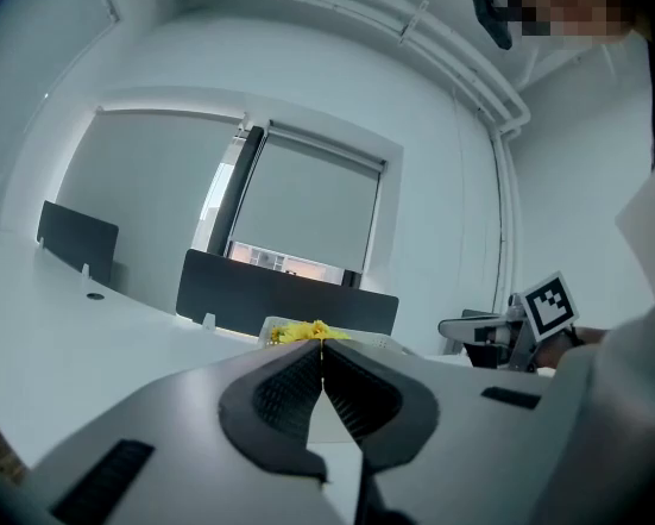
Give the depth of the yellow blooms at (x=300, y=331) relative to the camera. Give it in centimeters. 34.6 centimeters
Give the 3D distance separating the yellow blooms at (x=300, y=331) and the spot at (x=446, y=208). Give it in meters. 1.011 meters
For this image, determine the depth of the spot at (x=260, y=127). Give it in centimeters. 80.5 centimeters
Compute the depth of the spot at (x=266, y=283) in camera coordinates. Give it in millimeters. 558 millimeters
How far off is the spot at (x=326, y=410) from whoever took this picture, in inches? 9.0 inches
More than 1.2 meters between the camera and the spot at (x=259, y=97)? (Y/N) N
